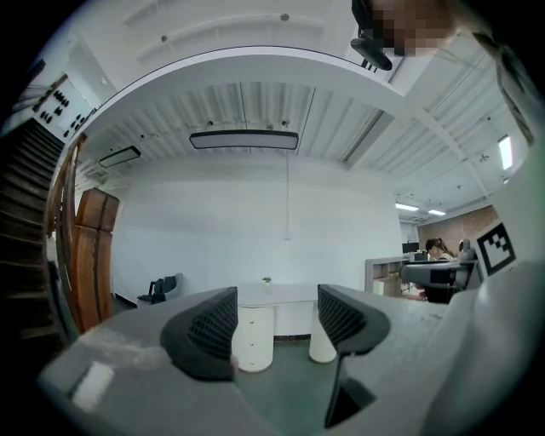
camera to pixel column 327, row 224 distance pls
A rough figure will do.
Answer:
Approx. 1.6 metres.
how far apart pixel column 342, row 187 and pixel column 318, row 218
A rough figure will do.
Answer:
Approx. 0.6 metres.
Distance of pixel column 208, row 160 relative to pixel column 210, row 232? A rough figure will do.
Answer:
Approx. 1.1 metres.
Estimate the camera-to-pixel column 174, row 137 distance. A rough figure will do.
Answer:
Approx. 1.3 metres.
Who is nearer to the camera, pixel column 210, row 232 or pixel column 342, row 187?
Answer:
Pixel column 210, row 232.
